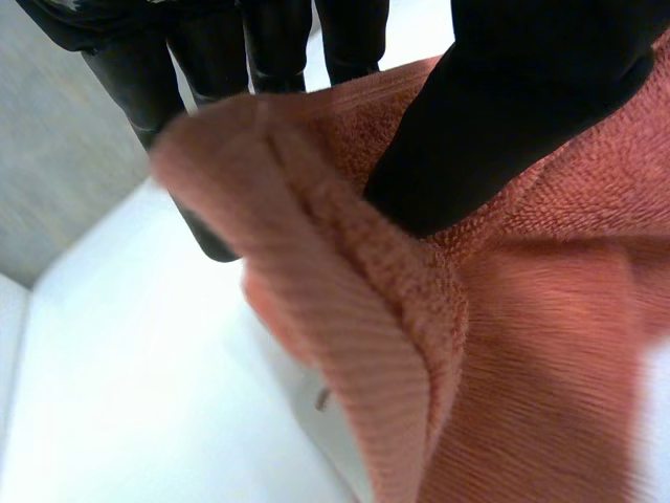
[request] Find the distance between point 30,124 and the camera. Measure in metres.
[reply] 0.540
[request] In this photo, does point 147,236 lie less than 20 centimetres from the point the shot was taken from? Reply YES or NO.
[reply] NO.
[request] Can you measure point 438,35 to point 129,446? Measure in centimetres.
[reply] 49.1
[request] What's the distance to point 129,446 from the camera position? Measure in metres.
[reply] 0.279
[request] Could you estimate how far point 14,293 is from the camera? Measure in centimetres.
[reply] 56.2
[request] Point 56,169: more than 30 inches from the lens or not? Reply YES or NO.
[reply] NO.
